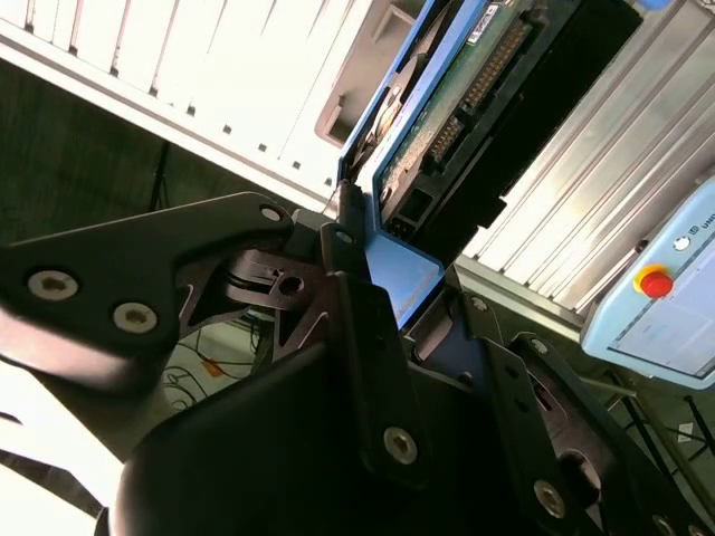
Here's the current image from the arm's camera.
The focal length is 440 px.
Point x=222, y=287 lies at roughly 11cm from the camera.
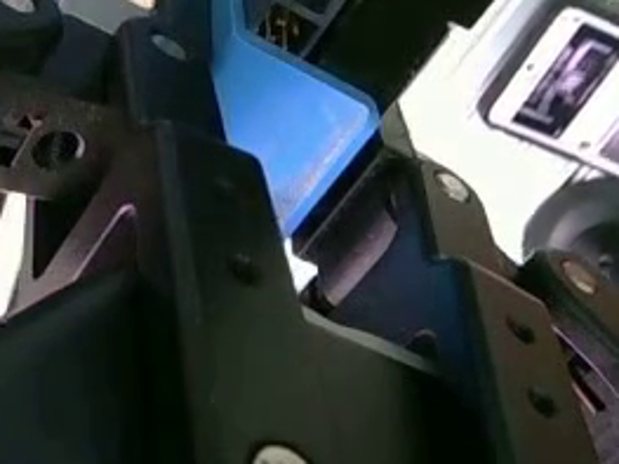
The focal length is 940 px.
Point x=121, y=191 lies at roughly 10cm from the camera.
